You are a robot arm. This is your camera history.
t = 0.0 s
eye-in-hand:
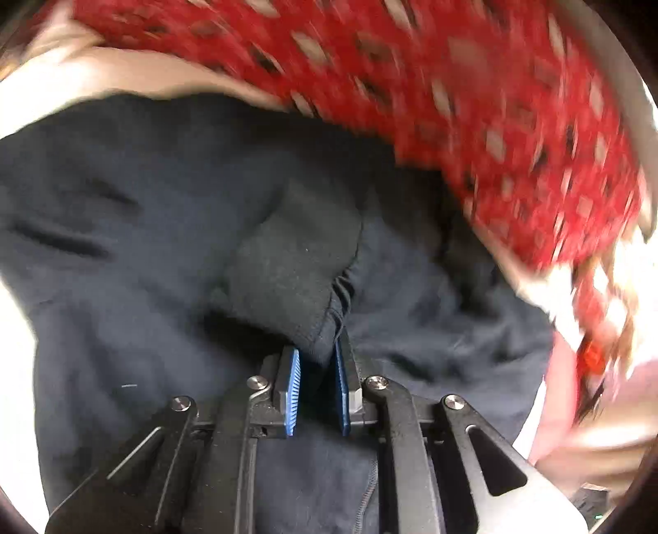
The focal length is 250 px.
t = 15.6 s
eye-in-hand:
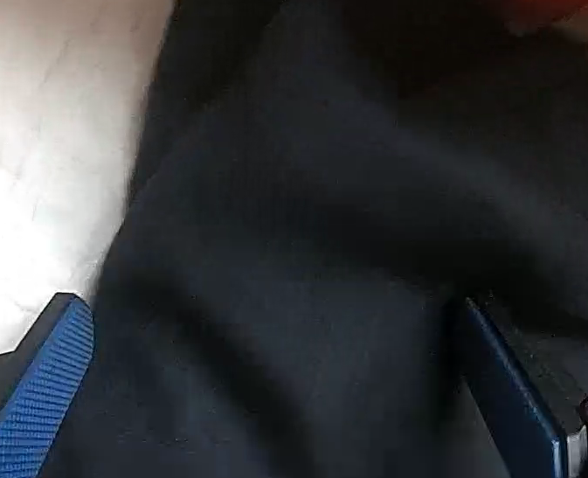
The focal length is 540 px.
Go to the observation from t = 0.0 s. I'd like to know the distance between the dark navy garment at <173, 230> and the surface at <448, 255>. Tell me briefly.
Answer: roughly 7.9in
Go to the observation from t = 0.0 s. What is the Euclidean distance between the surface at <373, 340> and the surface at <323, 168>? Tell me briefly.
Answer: approx 4.7in
